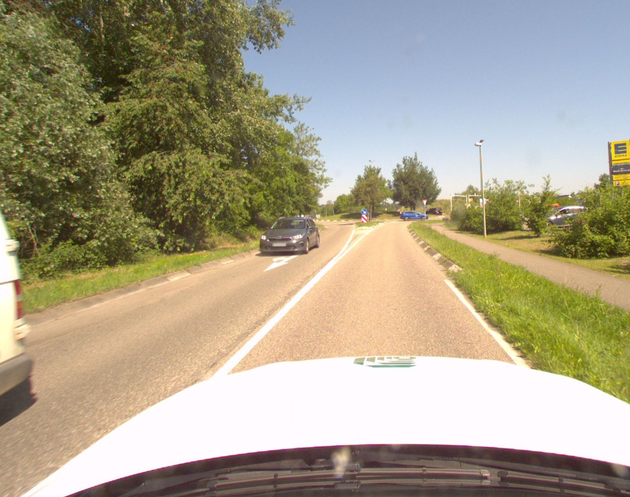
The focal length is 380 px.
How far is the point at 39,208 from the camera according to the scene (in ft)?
11.6

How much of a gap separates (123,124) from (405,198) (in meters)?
55.8

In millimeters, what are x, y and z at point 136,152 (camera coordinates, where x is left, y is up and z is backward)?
(7067, 3941, -16754)

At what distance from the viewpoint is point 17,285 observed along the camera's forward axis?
128 inches

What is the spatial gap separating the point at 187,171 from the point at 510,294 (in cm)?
1373

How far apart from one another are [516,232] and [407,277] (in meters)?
19.0

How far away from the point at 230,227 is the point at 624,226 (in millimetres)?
22637

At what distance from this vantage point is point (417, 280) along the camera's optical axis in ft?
27.5

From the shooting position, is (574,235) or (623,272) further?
(574,235)

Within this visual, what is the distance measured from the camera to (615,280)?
7.70 metres

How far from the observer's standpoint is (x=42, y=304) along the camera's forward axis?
136 inches

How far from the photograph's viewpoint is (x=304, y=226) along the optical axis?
686 inches

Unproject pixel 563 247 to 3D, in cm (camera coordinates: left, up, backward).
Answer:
(-888, -2, -1246)

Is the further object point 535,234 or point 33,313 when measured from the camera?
point 535,234

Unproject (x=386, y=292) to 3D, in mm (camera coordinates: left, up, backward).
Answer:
(-1428, -823, -7356)

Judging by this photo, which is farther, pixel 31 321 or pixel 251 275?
pixel 251 275

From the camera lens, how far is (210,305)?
6998mm

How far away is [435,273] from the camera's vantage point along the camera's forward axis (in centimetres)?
929

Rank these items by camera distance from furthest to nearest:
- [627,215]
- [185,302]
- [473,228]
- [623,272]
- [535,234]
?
[473,228]
[535,234]
[627,215]
[623,272]
[185,302]

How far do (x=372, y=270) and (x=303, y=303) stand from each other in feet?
12.5

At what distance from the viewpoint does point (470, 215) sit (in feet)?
106

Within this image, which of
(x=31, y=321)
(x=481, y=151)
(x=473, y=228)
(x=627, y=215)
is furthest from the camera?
(x=473, y=228)

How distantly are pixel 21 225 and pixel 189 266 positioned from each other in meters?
7.93
